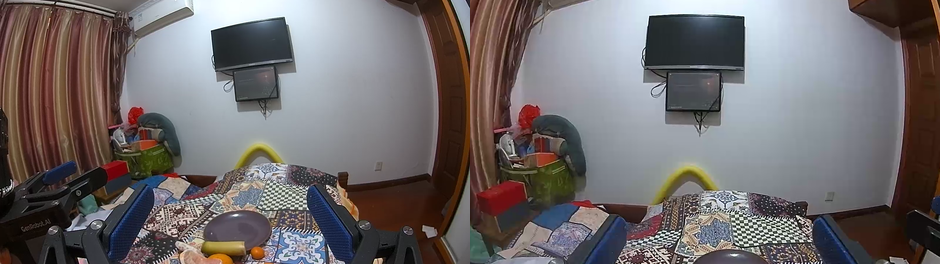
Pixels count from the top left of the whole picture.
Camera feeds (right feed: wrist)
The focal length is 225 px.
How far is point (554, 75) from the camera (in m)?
1.467
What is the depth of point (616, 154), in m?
1.634
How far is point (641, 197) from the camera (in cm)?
171.2
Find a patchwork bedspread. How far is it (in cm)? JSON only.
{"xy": [720, 227], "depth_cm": 69.4}
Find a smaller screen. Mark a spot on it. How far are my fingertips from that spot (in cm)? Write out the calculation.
Where the fingertips would meet: at (720, 211), depth ≈ 13.1 cm
Smaller screen: at (694, 91), depth ≈ 154.0 cm
Forward = object depth - fingertip depth = 154.0 - 13.1 = 140.9 cm
Right of the fingertips ≈ -18.7 cm
Down from the fingertips ≈ -46.7 cm
Total distance = sqrt(forward^2 + right^2 + down^2) = sqrt(140.9^2 + (-18.7)^2 + (-46.7)^2) = 149.6 cm
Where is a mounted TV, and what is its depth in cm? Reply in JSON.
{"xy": [694, 42], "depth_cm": 148.0}
